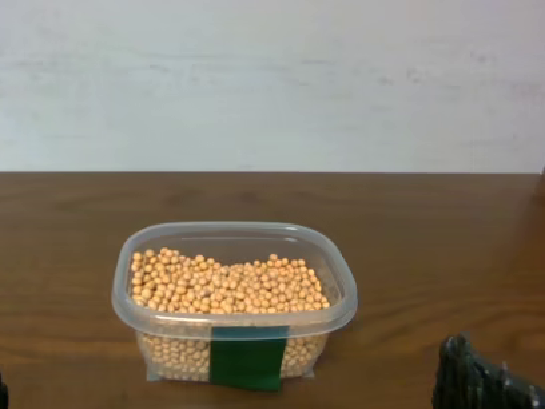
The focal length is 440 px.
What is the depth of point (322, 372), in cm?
31.2
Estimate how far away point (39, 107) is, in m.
0.561
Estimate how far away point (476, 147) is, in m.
0.644
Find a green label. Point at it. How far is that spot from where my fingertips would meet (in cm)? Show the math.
Where the fingertips would meet: at (208, 397), depth ≈ 9.5 cm
Green label: at (245, 360), depth ≈ 27.2 cm
Forward = object depth - fingertip depth = 27.2 - 9.5 = 17.7 cm
Right of the fingertips ≈ 2.2 cm
Down from the fingertips ≈ 4.2 cm
Total distance = √(forward² + right² + down²) = √(17.7² + 2.2² + 4.2²) = 18.3 cm
